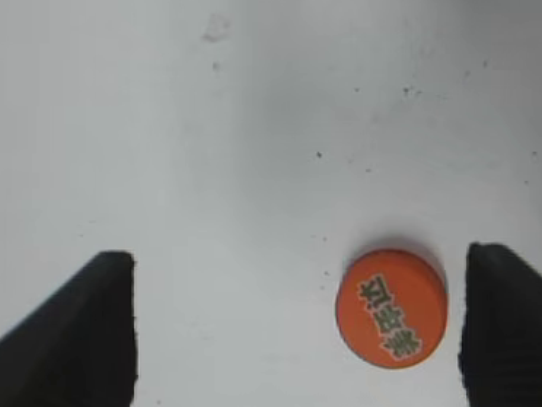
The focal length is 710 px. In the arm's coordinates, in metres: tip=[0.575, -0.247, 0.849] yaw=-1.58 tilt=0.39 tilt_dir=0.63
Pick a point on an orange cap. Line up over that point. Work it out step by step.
Orange cap: at (394, 296)
Spot straight below the gripper: (354, 221)
Offset right in the picture: about 0.011 m
Offset up in the picture: about -0.015 m
Picture right, in the arm's axes = (cos(yaw), sin(yaw)) = (cos(-1.58), sin(-1.58)) = (-0.009, -1.000)
Picture up, in the arm's axes = (-sin(yaw), cos(yaw)) = (1.000, -0.009)
Move = offset right * picture right + offset up * picture up = 0.011 * (-0.009, -1.000) + (-0.015) * (1.000, -0.009) = (-0.015, -0.011) m
New position = tip + move = (0.575, -0.247) + (-0.015, -0.011) = (0.560, -0.258) m
Distance to move = sqrt((-0.015)^2 + (-0.011)^2) = 0.019 m
Lined up before moving (within 0.02 m)? 0.019 < 0.02, so yes
